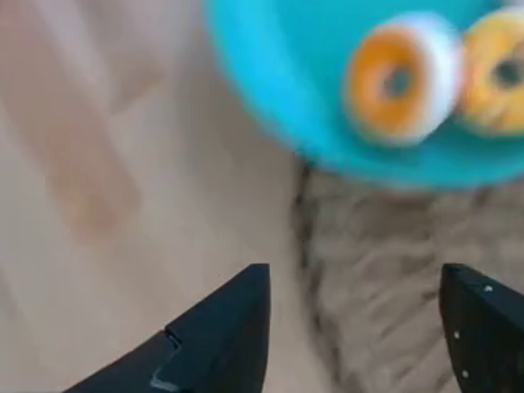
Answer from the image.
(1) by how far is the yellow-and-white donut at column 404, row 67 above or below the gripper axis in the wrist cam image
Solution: up: 36 mm
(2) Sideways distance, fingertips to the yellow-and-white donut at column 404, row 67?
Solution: right: 24 mm
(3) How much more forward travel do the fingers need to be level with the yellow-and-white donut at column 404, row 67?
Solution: ~108 mm
